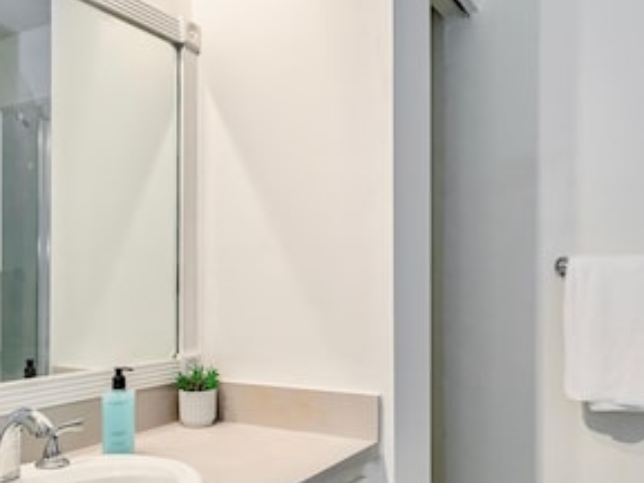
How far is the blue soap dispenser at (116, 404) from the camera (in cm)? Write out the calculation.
Edges: (118, 366), (118, 454)
True size: about 17.1 cm
Size in the image = 454 - 366 = 88 px
Focal length: about 660 px
Distance from the camera = focal length * true size / size in the image = 660 * 17.1 / 88 = 128.3 cm
